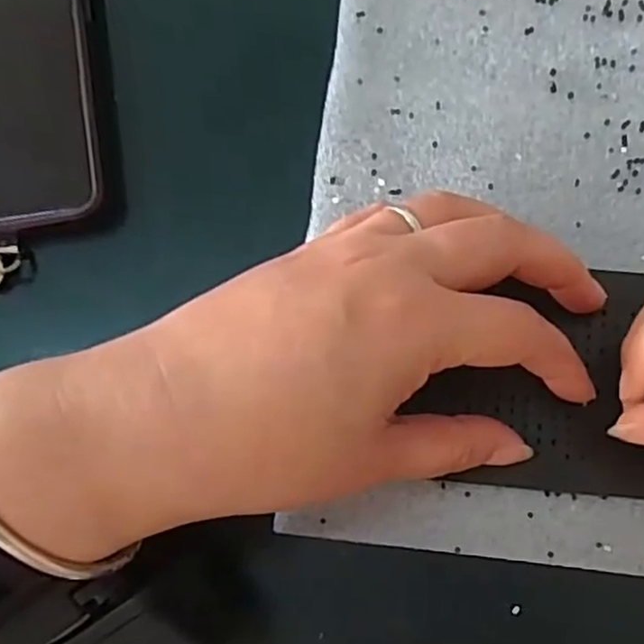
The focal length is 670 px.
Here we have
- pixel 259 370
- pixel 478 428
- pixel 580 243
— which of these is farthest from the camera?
pixel 580 243

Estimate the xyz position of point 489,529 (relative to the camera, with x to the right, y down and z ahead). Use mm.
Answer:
(59, 73, 220)

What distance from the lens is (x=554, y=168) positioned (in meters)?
0.24

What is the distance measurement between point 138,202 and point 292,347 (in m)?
0.14

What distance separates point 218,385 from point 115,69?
0.18m

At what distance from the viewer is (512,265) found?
20.2cm

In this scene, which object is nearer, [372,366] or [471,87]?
[372,366]

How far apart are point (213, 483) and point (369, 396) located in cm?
4.5

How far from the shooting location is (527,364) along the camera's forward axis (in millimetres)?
199

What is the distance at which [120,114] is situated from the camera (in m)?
0.29

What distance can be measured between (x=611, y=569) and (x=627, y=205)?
13.2 centimetres

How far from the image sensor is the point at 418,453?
19.4cm

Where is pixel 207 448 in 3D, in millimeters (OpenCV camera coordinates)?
(-26, 32, 170)

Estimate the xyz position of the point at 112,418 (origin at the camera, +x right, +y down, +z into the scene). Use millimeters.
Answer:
(-48, 24, 170)

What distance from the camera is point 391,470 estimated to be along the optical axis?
19.0 cm

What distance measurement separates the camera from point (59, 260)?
275 mm

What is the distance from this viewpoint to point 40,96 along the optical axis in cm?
27.1

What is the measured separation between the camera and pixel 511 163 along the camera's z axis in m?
0.25

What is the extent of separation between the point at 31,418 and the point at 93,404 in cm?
1.5

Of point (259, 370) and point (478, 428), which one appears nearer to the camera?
point (259, 370)

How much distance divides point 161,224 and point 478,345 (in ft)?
0.52

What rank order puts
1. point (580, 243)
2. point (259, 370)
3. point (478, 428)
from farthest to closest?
point (580, 243) → point (478, 428) → point (259, 370)

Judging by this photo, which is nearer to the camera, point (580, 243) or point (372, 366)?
point (372, 366)
